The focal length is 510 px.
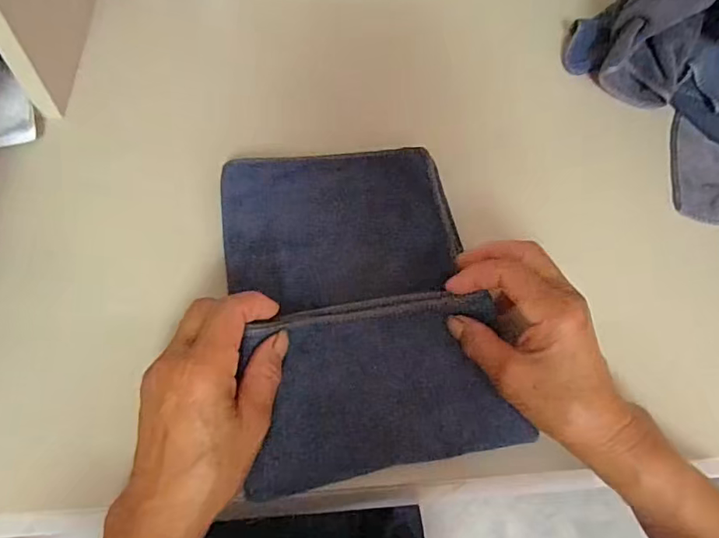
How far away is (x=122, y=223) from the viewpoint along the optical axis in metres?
1.050

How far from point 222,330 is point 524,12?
2.375ft

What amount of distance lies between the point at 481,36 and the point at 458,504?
83.7 centimetres

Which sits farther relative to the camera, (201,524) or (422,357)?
(422,357)

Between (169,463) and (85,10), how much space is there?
17.26 inches

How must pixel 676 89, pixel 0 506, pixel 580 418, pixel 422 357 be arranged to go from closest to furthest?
1. pixel 580 418
2. pixel 422 357
3. pixel 676 89
4. pixel 0 506

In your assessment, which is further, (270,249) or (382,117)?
(382,117)

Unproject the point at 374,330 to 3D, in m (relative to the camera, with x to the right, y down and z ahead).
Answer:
(0.010, 0.040, 0.332)

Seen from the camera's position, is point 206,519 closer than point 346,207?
Yes

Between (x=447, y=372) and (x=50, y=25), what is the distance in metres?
0.405

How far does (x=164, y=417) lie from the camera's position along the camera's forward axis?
25.7cm

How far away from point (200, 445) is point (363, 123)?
66.7 cm

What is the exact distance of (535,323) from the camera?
28.8 cm

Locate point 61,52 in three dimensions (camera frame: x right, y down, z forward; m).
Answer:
(-0.248, -0.181, 0.424)

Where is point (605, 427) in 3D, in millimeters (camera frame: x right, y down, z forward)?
(135, 87, 279)

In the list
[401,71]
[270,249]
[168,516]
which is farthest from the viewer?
[401,71]

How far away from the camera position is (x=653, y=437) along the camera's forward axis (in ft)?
0.931

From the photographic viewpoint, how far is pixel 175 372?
26.0 cm

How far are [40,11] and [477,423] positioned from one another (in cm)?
43.4

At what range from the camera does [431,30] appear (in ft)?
2.606

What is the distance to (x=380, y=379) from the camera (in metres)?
0.315

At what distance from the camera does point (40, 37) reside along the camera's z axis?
389mm

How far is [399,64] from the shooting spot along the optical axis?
0.815 m
